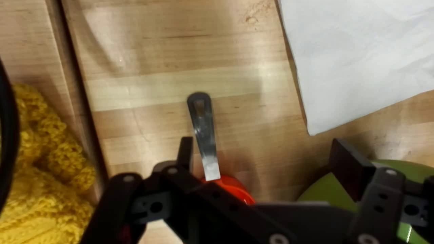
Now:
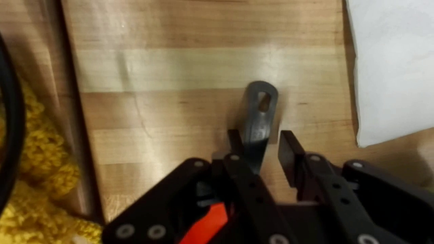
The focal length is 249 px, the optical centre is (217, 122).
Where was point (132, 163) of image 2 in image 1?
[135, 162]
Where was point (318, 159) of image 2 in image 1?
on the gripper
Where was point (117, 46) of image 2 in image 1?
[118, 75]
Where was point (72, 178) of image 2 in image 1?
[90, 177]
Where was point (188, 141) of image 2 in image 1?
[177, 141]
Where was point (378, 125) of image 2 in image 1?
[322, 117]
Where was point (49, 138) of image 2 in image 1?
[72, 148]
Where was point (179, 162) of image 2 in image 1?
[171, 158]
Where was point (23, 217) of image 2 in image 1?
[62, 205]
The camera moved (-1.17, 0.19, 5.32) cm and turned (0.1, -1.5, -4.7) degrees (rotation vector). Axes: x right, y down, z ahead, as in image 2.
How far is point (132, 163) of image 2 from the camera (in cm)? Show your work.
Match in image 1: (135, 162)
Lens distortion: small
Without the rotation = (135, 162) rotated by (-0.1, 1.5, 4.7) degrees = (139, 156)
Shift in x = 139 − 132 = 7 px, too small to triangulate
Depth ≈ 17.6 cm
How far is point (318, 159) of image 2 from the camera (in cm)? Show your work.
Match in image 1: it moves with the camera, so can't triangulate
Depth ≈ 12.6 cm
